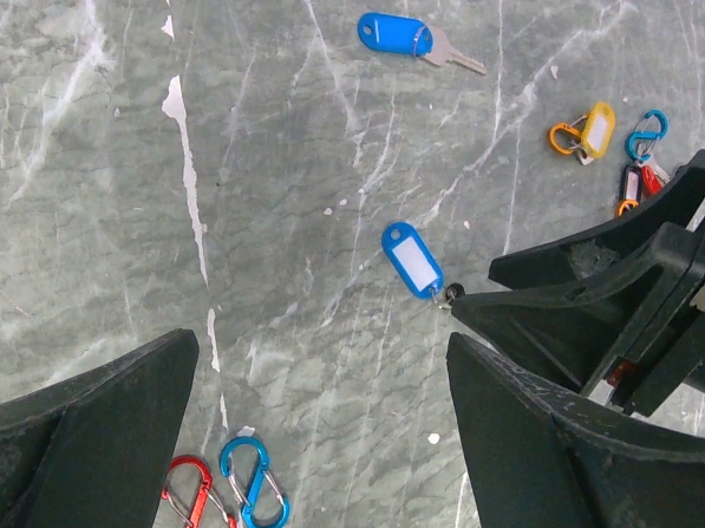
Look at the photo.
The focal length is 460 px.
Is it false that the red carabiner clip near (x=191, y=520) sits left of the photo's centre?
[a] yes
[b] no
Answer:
b
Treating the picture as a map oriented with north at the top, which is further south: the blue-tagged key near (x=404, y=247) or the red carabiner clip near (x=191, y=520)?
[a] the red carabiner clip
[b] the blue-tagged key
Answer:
a
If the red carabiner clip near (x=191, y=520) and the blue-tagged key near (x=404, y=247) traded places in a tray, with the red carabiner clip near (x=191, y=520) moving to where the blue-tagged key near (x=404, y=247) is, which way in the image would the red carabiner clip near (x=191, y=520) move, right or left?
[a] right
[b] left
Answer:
a
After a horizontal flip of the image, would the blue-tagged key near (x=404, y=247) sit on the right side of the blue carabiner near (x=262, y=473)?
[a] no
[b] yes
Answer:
a
